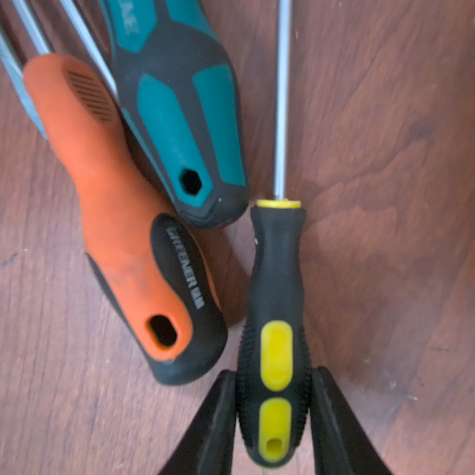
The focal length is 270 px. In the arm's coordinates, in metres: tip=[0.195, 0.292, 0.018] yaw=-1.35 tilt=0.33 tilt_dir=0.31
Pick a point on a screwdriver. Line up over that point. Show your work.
Screwdriver: at (147, 263)
Going straight down, the gripper lands at: (277, 385)
Offset right in the image ≈ -0.037 m
Offset up in the image ≈ 0.043 m
Image right, in the arm's axes = (cos(yaw), sin(yaw)) = (cos(-1.35), sin(-1.35)) = (0.219, -0.976)
Image up, in the arm's axes = (-sin(yaw), cos(yaw)) = (0.976, 0.219)
Move = offset right * image right + offset up * image up = -0.037 * (0.219, -0.976) + 0.043 * (0.976, 0.219) = (0.034, 0.046) m
New position = tip + move = (0.195, 0.292) + (0.034, 0.046) = (0.229, 0.338) m
Length of the move = sqrt(0.034^2 + 0.046^2) = 0.057 m
Lined up already (within 0.02 m)? 0.057 >= 0.02, so no
